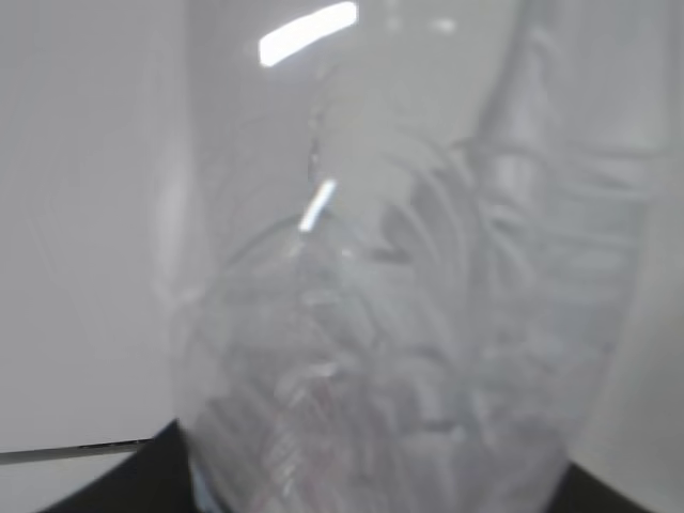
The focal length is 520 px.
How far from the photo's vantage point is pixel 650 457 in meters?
0.26

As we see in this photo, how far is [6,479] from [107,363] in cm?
8.7

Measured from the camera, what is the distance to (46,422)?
0.30m

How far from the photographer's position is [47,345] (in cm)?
30.0

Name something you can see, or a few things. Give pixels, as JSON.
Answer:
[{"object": "blurred bottle", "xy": [406, 299]}]

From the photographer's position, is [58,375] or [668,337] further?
[58,375]

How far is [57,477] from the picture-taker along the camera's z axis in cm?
30.4

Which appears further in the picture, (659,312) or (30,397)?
(30,397)

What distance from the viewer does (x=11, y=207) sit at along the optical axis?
294 mm

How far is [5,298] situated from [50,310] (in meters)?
0.03

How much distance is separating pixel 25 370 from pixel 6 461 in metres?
0.05

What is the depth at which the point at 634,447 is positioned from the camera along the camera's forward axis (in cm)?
26.5

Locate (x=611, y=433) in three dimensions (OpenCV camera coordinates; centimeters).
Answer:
(14.2, 10.2, 27.9)

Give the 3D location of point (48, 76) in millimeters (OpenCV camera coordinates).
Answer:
(-162, -90, 293)

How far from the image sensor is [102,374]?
30.0 centimetres

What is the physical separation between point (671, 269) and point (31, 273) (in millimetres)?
331

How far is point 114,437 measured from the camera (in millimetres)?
301
